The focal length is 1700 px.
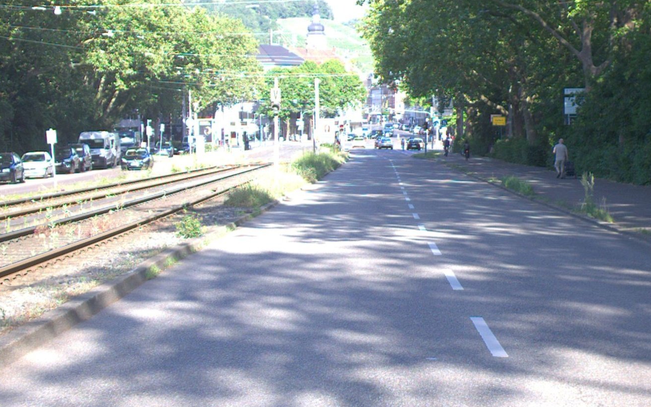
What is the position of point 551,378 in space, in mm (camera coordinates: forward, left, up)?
(11572, -1539, -1189)

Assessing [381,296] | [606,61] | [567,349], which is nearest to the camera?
[567,349]

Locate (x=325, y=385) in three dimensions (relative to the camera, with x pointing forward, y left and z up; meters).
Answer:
(11.14, 0.00, -1.19)

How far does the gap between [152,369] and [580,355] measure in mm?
3334

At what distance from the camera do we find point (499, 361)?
41.3 ft

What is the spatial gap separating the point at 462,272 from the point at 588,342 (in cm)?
767

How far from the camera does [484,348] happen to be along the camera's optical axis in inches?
526

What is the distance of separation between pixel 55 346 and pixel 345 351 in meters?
2.19

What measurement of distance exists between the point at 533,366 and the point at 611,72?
2534 inches

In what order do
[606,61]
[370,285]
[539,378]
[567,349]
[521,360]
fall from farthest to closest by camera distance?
[606,61] → [370,285] → [567,349] → [521,360] → [539,378]

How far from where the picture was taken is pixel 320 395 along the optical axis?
1074 centimetres

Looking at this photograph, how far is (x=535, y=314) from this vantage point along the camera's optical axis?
16159 millimetres

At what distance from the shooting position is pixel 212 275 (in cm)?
2040

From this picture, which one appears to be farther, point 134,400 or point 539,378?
point 539,378

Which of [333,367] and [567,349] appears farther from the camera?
[567,349]

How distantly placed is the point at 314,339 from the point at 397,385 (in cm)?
262

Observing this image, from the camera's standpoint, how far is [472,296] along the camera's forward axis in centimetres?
1808

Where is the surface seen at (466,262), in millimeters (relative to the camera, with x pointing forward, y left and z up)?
(23242, -1937, -813)

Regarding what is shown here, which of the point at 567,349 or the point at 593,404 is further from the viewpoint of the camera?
the point at 567,349

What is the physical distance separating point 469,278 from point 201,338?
698 centimetres

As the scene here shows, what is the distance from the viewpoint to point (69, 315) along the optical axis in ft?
46.8

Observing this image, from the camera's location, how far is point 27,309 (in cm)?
1520

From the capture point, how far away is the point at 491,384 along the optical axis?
36.9ft
